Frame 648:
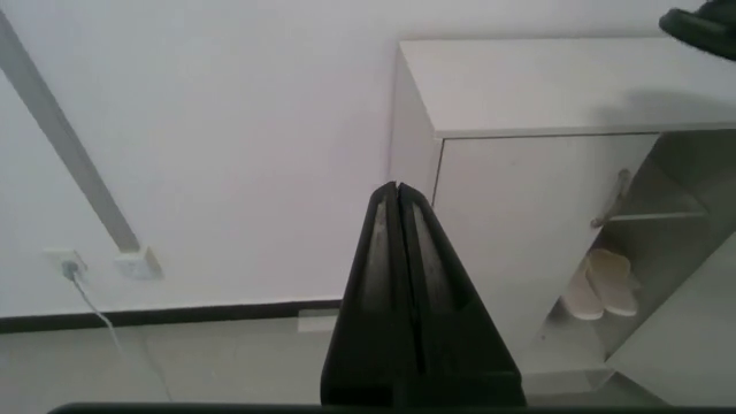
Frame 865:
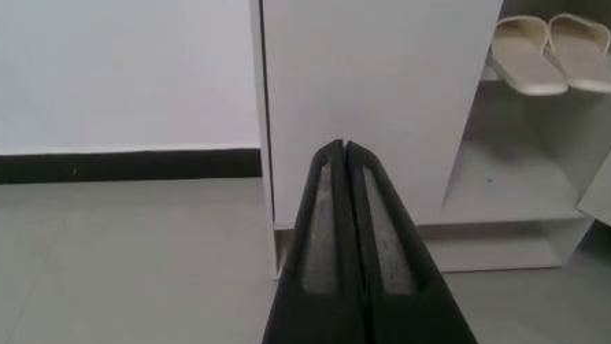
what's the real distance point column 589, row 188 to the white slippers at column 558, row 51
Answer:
22 cm
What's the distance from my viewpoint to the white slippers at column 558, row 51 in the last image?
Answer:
63 cm
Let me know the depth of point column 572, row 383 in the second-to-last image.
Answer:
101 cm
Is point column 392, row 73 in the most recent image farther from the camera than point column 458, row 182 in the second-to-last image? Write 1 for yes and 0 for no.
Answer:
1
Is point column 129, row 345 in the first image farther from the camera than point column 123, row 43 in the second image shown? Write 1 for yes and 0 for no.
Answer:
1
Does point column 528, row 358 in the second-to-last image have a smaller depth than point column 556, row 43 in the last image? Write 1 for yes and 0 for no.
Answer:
0
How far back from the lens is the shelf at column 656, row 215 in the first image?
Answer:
64 cm
